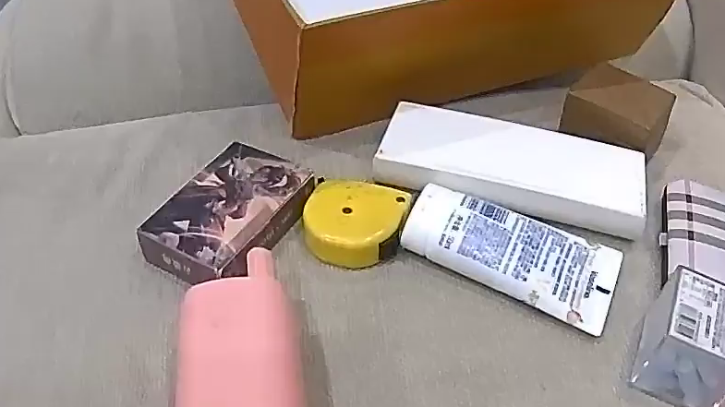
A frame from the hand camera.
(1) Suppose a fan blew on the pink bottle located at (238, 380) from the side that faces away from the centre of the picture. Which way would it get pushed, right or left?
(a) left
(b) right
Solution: (b) right
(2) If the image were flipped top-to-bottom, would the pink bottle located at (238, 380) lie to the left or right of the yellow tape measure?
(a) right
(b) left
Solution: (b) left
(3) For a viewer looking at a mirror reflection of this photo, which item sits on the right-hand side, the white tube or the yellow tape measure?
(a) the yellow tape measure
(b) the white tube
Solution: (a) the yellow tape measure
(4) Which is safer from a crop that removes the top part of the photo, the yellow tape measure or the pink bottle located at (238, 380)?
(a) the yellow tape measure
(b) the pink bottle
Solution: (b) the pink bottle
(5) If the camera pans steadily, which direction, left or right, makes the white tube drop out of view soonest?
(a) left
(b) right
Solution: (a) left
